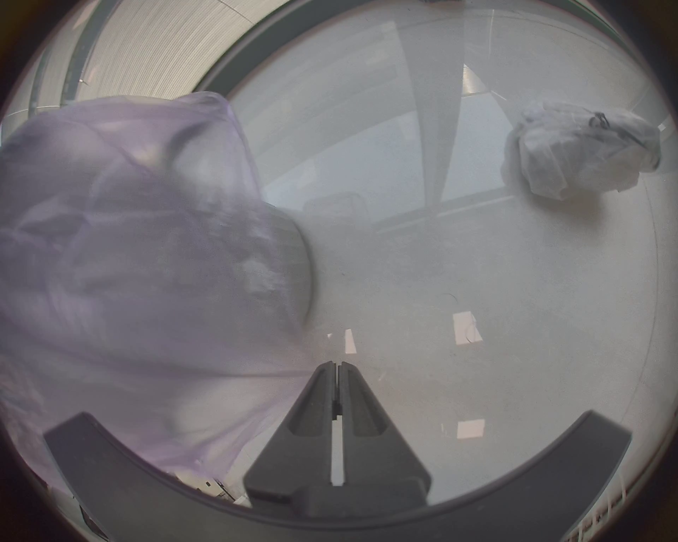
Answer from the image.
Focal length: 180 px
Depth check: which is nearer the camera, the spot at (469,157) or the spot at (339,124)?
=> spot at (469,157)
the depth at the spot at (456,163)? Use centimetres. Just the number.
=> 12.9
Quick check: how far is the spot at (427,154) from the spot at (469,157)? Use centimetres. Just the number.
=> 3.8
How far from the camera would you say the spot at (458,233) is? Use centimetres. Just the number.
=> 13.5
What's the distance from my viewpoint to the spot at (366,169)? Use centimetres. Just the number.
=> 16.8
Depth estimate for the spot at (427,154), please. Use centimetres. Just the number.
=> 14.0
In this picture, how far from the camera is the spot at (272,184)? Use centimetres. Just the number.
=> 22.4
